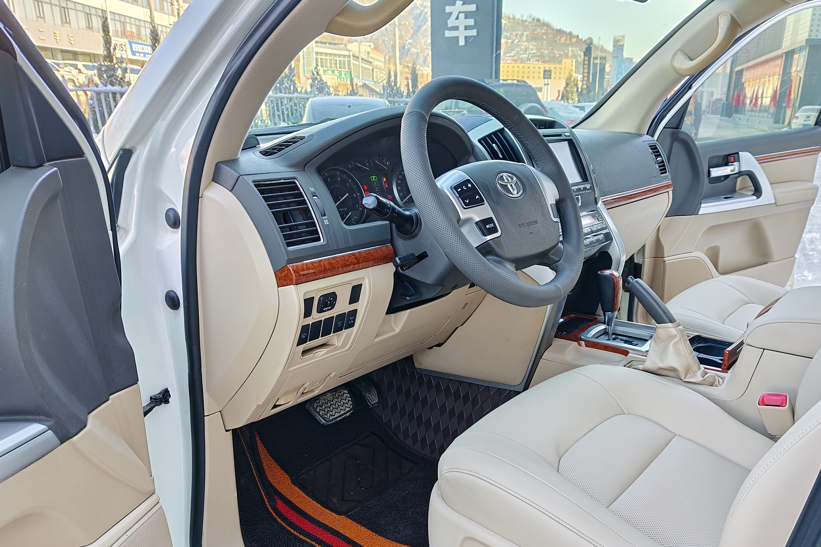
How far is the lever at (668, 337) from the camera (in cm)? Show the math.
Edges: (628, 277), (710, 385)
True size: about 24.8 cm
Size in the image = sqrt((710 - 628)^2 + (385 - 277)^2) = 136 px
Focal length: about 650 px
Depth = focal length * true size / size in the image = 650 * 24.8 / 136 = 118.5 cm
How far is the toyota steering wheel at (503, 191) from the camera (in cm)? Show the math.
Edges: (423, 86), (560, 300)
True size: about 39.8 cm
Size in the image = sqrt((560 - 423)^2 + (300 - 86)^2) = 254 px
Depth = focal length * true size / size in the image = 650 * 39.8 / 254 = 101.9 cm
